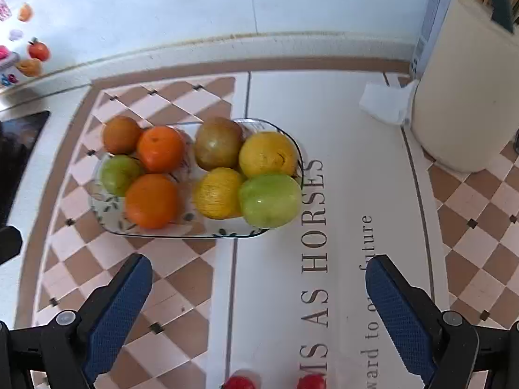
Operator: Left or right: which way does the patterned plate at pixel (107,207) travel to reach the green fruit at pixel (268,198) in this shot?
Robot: Right
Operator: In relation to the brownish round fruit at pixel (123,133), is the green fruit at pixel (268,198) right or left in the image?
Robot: Right
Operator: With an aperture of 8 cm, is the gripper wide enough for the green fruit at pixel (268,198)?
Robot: Yep
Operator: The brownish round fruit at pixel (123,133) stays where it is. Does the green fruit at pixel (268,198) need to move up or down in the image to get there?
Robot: Up
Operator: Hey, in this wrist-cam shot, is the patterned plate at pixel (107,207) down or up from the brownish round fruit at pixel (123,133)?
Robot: Down
